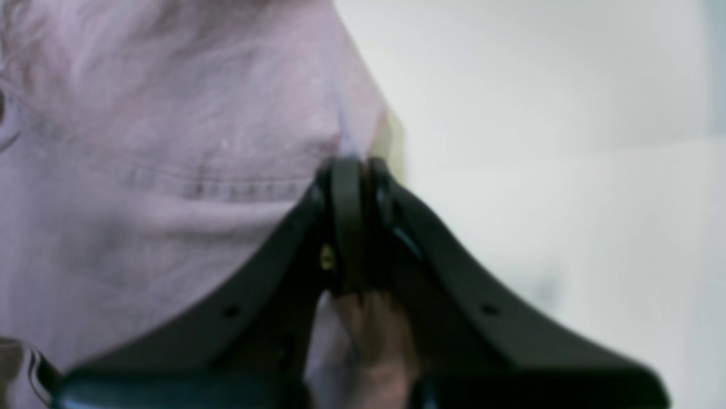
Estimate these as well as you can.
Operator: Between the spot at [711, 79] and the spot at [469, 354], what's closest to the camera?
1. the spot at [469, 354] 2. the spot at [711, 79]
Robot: 1
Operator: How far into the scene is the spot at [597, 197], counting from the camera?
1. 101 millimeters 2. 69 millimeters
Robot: 1
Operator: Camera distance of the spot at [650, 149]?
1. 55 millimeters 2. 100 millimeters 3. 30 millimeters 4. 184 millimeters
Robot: 2
